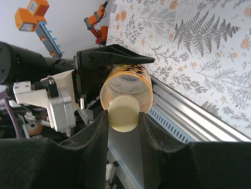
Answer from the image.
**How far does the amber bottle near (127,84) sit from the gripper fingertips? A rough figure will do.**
4 cm

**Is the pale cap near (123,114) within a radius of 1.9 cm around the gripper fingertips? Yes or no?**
Yes

